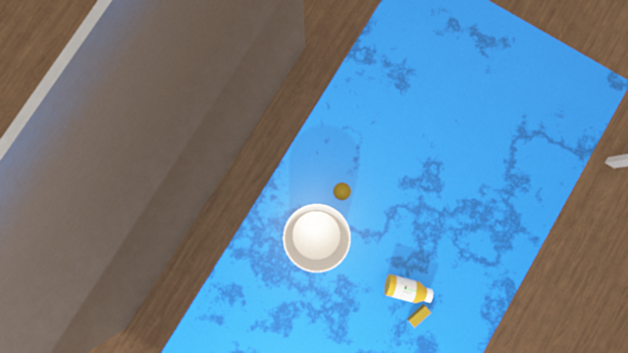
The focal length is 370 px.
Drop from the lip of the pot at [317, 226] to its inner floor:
0.081m
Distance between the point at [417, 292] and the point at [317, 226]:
0.269m
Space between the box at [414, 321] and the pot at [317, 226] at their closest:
0.220m
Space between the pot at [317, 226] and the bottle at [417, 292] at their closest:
0.122m
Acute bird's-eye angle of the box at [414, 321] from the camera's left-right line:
41 degrees
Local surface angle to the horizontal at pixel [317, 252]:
0 degrees
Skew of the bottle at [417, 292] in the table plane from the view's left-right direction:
15 degrees
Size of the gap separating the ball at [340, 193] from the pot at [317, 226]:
0.034m
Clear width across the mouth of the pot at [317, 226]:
0.141m
